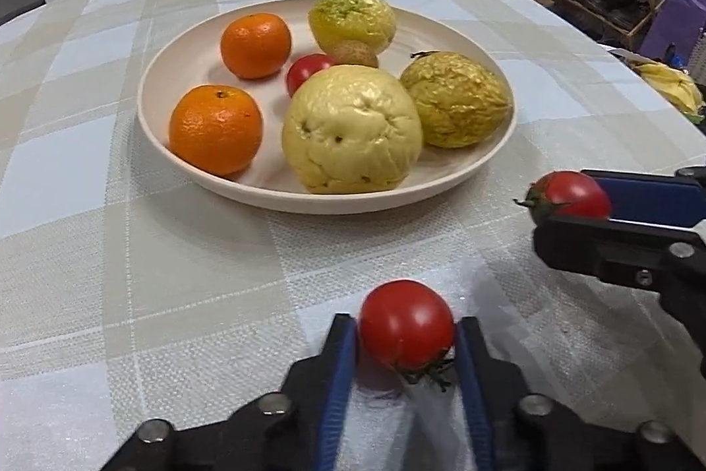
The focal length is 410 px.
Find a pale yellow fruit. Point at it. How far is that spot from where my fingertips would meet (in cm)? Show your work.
Where the fingertips would meet: pixel (403, 326), depth ≈ 13.1 cm
Pale yellow fruit: pixel (351, 125), depth ≈ 14.7 cm
Ahead = object depth − fingertip depth = 14.7 − 13.1 = 1.6 cm
Right of the fingertips ≈ -2.0 cm
Down from the fingertips ≈ -7.0 cm
Distance = √(ahead² + right² + down²) = √(1.6² + (-2.0)² + (-7.0)²) = 7.5 cm
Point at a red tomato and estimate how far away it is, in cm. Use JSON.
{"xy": [406, 324], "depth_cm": 11.2}
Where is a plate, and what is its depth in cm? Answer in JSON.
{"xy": [190, 62], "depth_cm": 23.2}
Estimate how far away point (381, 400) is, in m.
0.13
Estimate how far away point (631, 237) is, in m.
0.09
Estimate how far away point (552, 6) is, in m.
1.72
